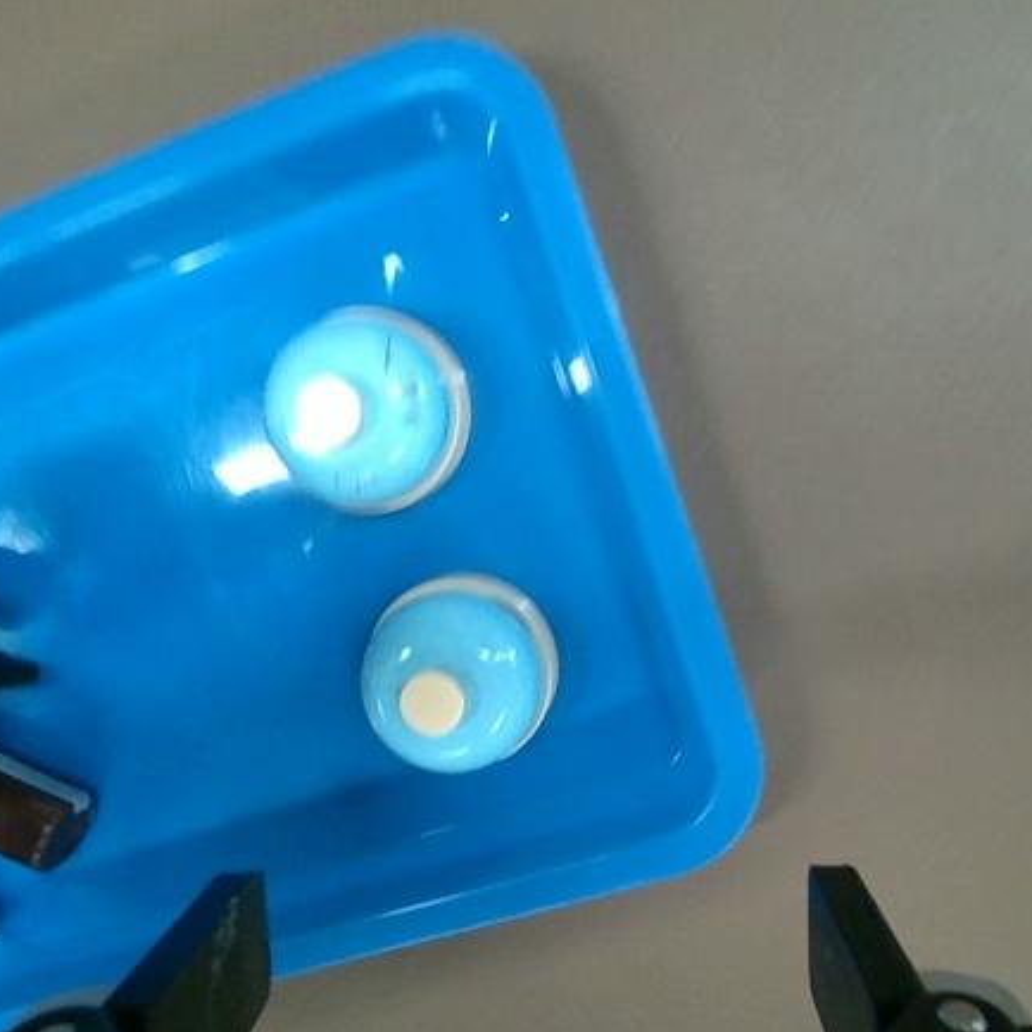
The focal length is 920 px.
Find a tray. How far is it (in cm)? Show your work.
Pixel: (51, 374)
Opposite edges: (88, 179), (344, 959)
Size in pixels = sqrt((344 - 88)^2 + (959 - 179)^2) = 821 px
True size: about 26.4 cm
Distance from the camera = focal length * true size / size in pixels = 920 * 26.4 / 821 = 29.6 cm
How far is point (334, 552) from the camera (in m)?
0.319
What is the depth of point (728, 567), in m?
0.306
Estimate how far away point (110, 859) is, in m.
0.348
